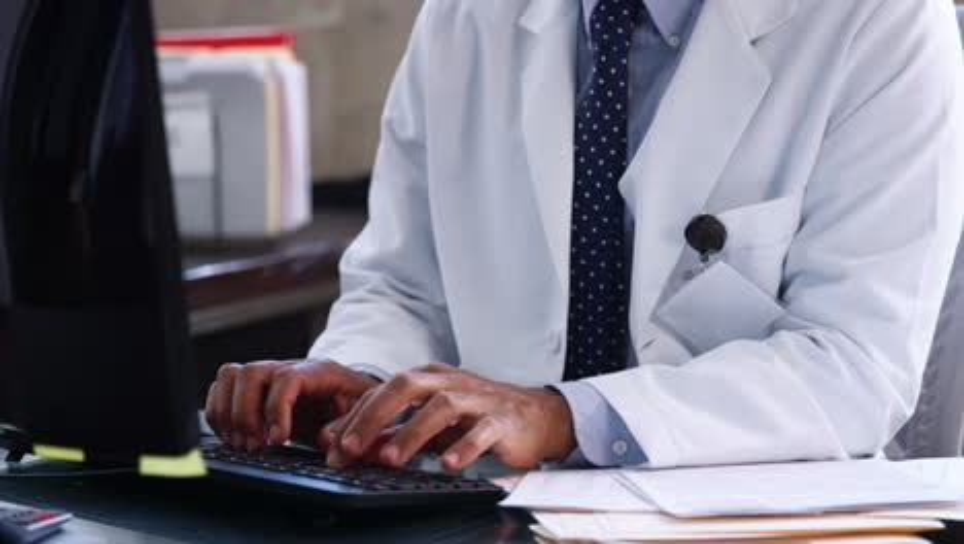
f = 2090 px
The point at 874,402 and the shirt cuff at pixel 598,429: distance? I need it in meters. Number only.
0.29
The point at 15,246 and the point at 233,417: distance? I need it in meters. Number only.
0.40
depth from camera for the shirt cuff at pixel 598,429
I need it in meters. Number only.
1.93
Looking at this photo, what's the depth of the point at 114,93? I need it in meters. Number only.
1.55
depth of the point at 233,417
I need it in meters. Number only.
1.97
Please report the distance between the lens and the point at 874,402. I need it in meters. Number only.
2.03
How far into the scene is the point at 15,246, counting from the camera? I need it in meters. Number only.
1.62
